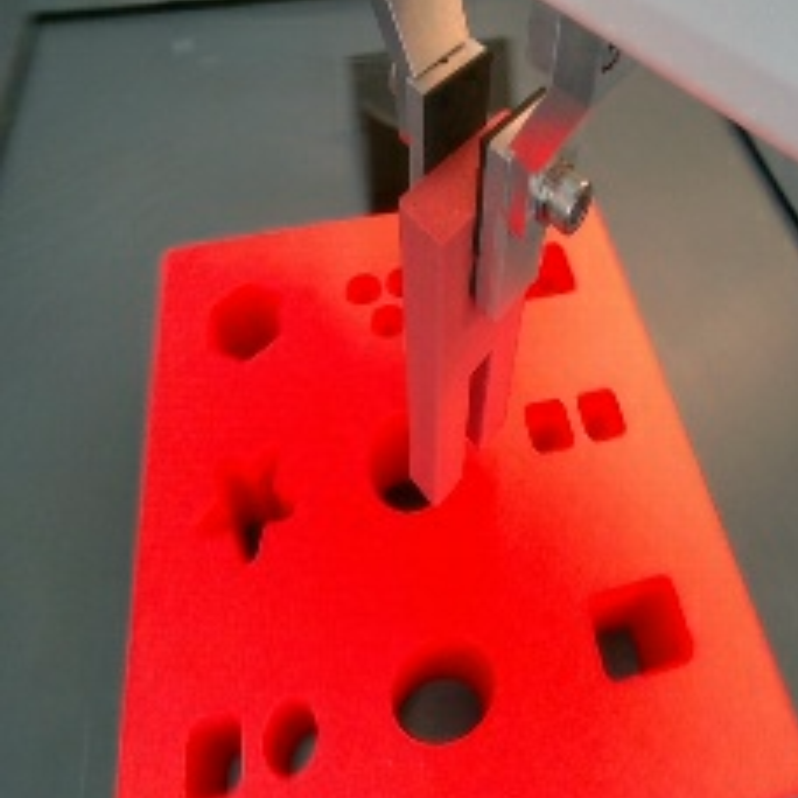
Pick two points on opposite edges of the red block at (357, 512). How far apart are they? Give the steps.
Real size ≈ 22.8 cm
Opposite edges: (141, 512), (712, 512)
Size in the image = 712 − 141 = 571 px
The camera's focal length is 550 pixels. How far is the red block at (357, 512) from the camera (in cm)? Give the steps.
Distance = focal length × real size / size in the image = 550 × 22.8 / 571 = 22.0 cm
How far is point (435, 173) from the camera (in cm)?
12.8
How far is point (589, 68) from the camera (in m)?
0.094
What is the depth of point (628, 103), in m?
0.427
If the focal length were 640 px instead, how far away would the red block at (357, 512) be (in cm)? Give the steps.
Distance = focal length × real size / size in the image = 640 × 22.8 / 571 = 25.6 cm
